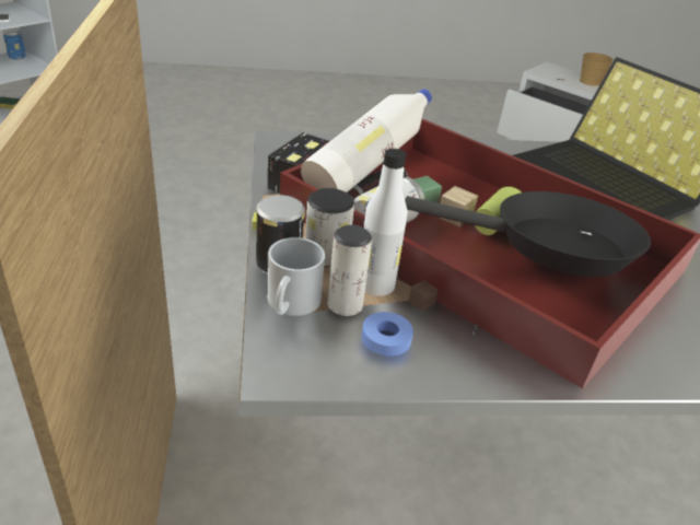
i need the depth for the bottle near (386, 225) roughly 92.1 centimetres
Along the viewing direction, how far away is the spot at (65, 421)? roughly 85.0 centimetres
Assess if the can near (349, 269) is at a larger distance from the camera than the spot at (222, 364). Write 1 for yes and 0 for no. 0
